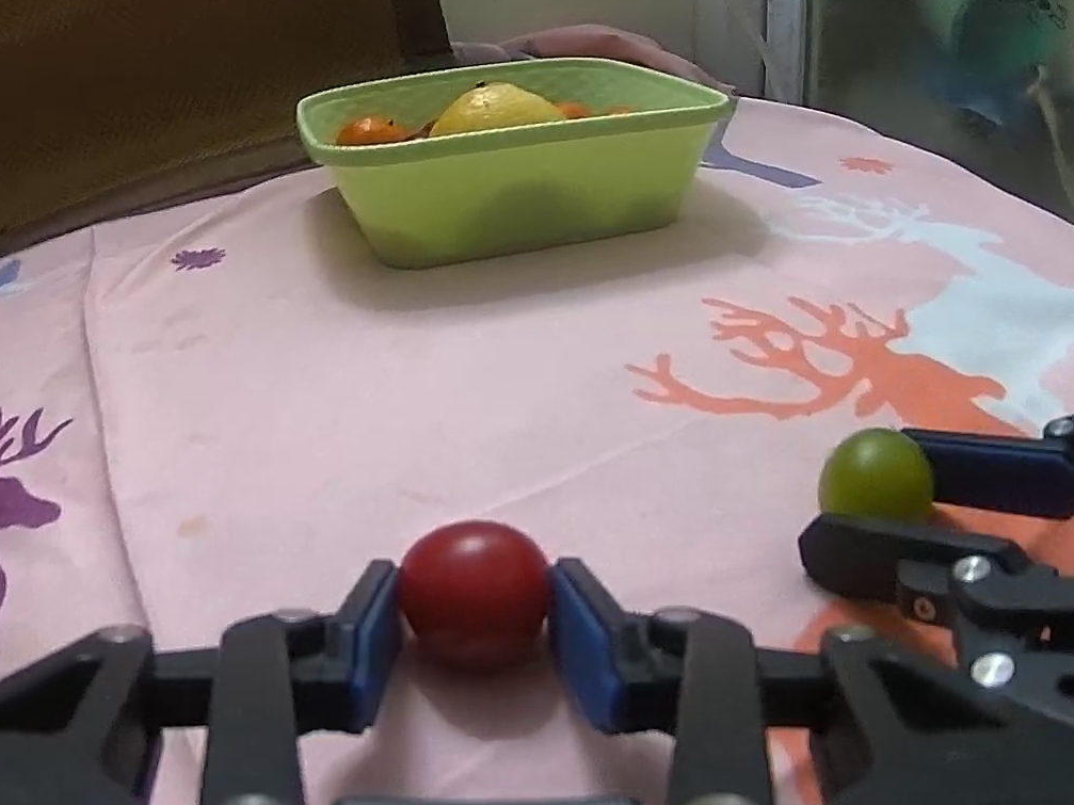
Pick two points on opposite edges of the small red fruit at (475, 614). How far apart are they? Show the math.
True span ≈ 2.9 cm
Edge pixels: (475, 519), (475, 671)
Apparent span = 671 - 519 = 152 px
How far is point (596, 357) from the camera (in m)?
0.244
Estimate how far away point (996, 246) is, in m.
0.299
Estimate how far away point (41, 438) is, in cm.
22.6
